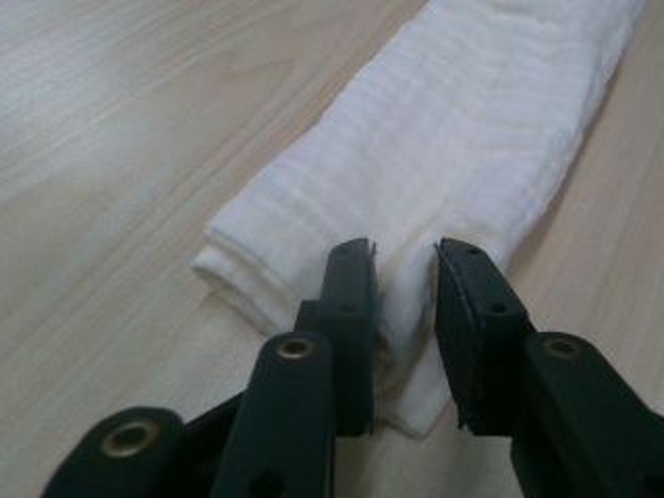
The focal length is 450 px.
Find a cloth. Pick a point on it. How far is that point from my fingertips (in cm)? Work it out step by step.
Where the fingertips would meet: at (402, 274), depth ~ 11.2 cm
Cloth: at (430, 160), depth ~ 12.9 cm
Forward = object depth - fingertip depth = 12.9 - 11.2 = 1.7 cm
Right of the fingertips ~ 1.0 cm
Down from the fingertips ~ -3.2 cm
Distance = sqrt(forward**2 + right**2 + down**2) = sqrt(1.7**2 + 1.0**2 + (-3.2)**2) = 3.8 cm
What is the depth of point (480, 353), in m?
0.07
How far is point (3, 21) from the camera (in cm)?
16.9
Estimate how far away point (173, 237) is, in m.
0.12
